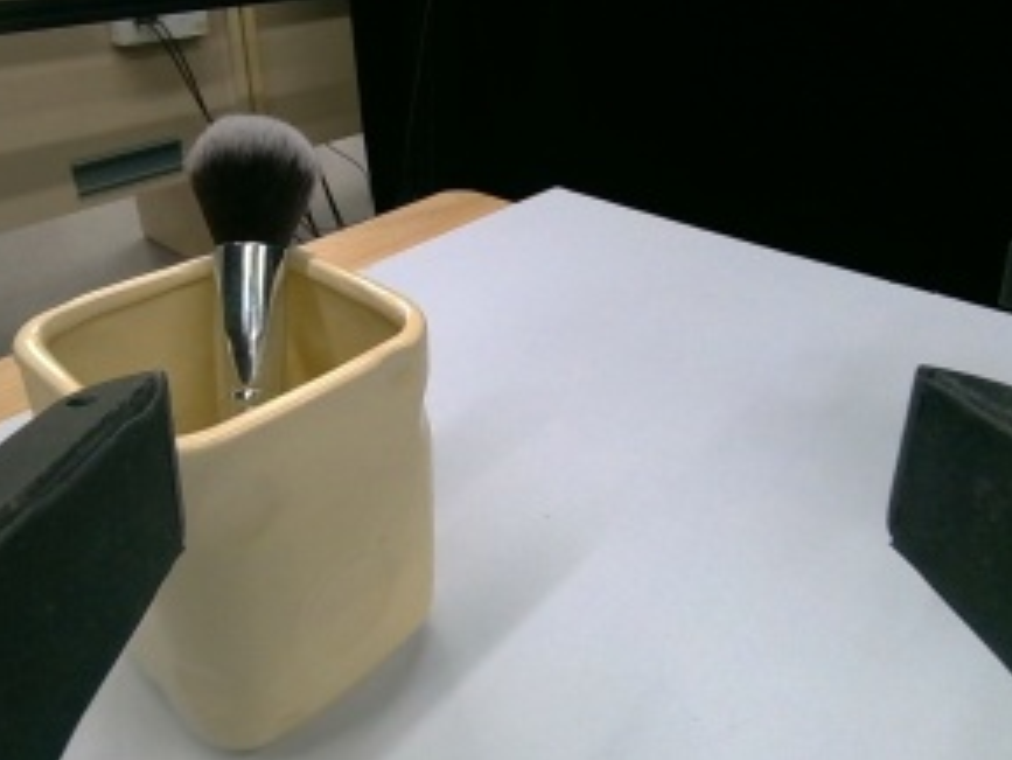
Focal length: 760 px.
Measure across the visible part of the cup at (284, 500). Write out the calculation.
Actual size: about 12.7 cm
Edge pixels: (188, 263), (358, 682)
Size in pixels = sqrt((358 - 188)^2 + (682 - 263)^2) = 452 px
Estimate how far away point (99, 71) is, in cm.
129.3
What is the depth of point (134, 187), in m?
1.438
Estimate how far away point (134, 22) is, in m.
1.296
